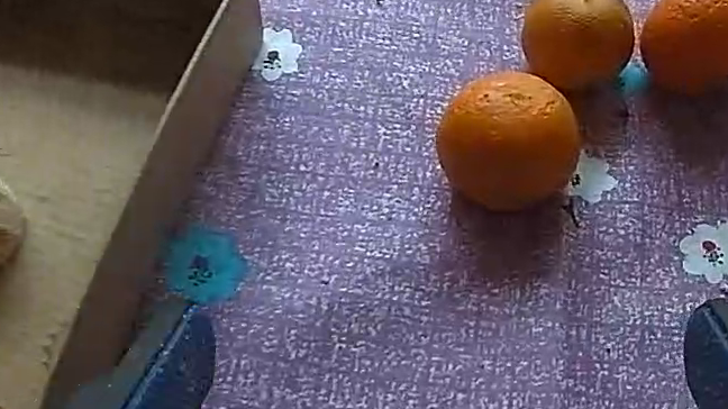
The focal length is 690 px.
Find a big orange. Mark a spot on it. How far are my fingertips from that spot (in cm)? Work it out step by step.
Where the fingertips would meet: at (450, 297), depth ≈ 13.1 cm
Big orange: at (506, 143), depth ≈ 16.1 cm
Ahead = object depth − fingertip depth = 16.1 − 13.1 = 3.0 cm
Right of the fingertips ≈ 1.3 cm
Down from the fingertips ≈ -2.9 cm
Distance = √(ahead² + right² + down²) = √(3.0² + 1.3² + (-2.9)²) = 4.4 cm
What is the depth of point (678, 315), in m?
0.16
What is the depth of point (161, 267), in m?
0.16
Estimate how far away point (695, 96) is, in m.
0.20
